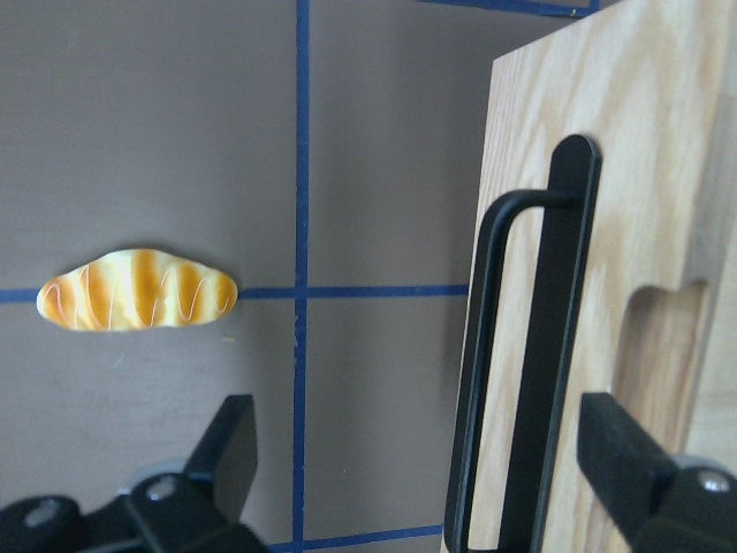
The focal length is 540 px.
Horizontally, the handle @ (527, 371) is offset from the gripper to the right.
The range from the camera to the handle @ (527, 371) is 223 millimeters.
